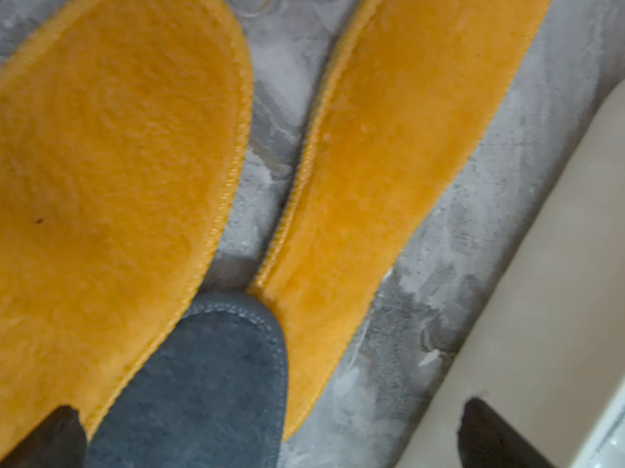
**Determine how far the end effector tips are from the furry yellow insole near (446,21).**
approximately 135 mm

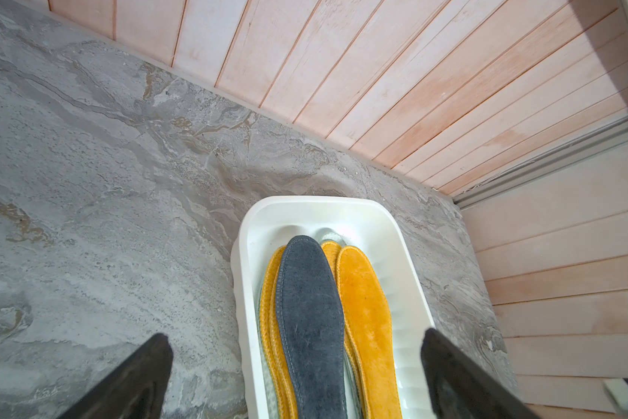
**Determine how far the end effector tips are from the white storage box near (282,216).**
approximately 206 mm

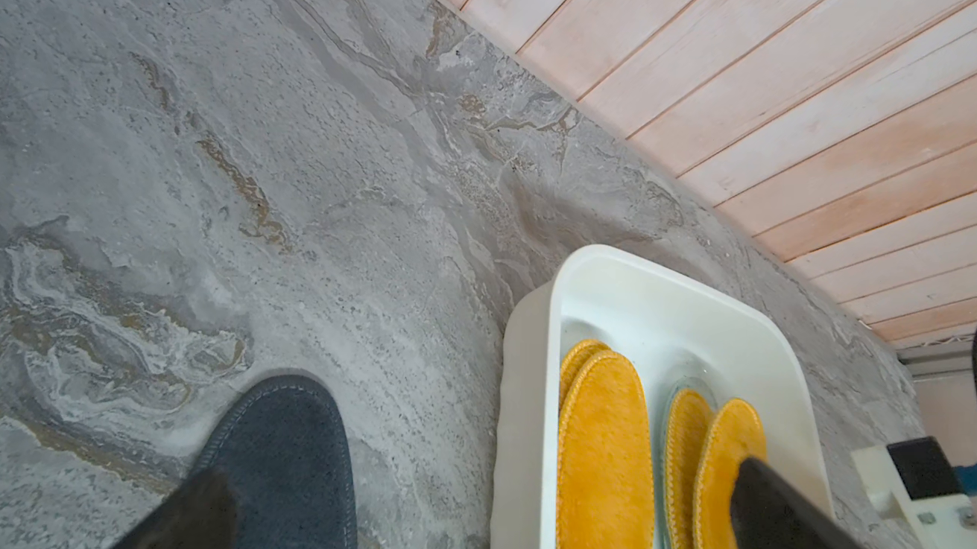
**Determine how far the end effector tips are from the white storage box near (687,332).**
approximately 320 mm

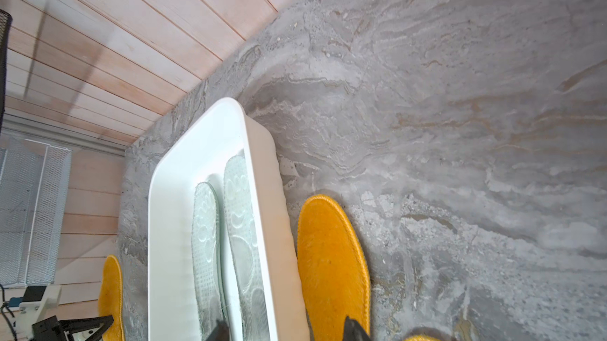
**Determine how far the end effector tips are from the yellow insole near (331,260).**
approximately 143 mm

